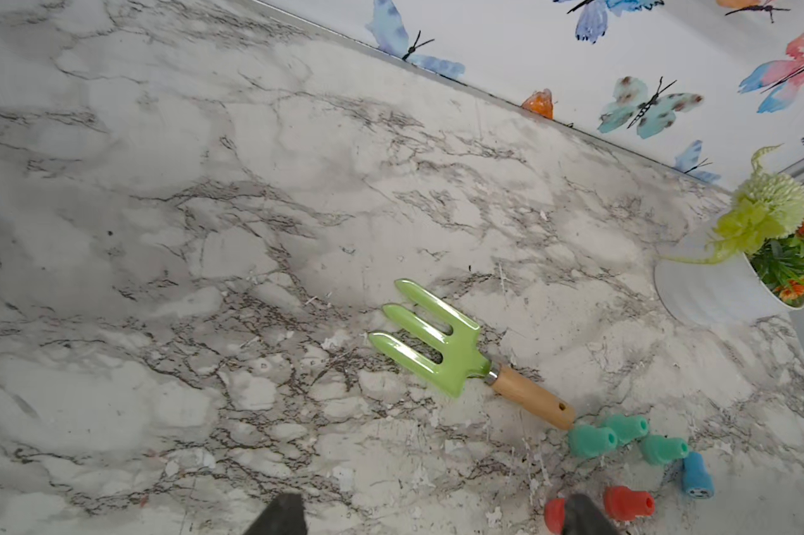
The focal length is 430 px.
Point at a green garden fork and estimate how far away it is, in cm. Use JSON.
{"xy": [462, 363], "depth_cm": 36.7}
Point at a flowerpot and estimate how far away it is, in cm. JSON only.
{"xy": [711, 295], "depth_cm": 48.5}
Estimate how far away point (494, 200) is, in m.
0.470
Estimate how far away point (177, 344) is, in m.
0.280
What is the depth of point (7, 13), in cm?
30.8
